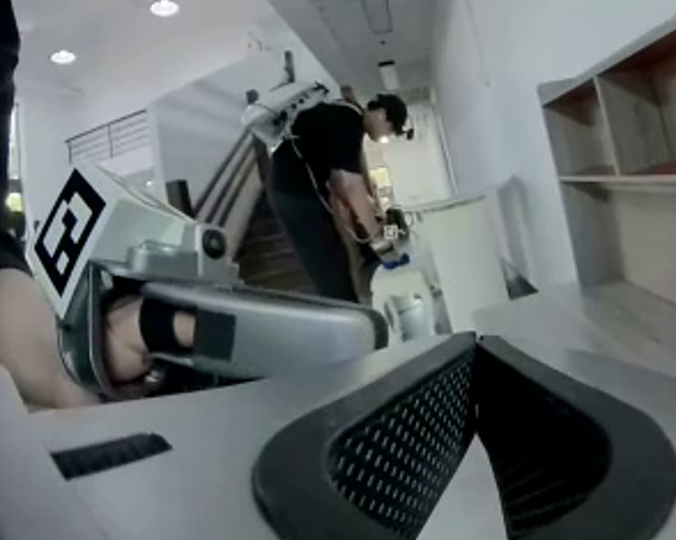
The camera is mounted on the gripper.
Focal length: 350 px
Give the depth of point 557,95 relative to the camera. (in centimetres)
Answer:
Maybe 61 centimetres.
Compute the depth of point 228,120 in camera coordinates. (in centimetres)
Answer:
Point 228,120 sits about 404 centimetres away.
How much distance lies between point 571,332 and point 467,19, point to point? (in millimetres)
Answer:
Looks like 1850 millimetres.
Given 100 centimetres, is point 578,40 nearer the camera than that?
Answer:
yes
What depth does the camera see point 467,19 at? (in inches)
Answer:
Roughly 62 inches.
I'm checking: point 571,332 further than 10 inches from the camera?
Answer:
yes
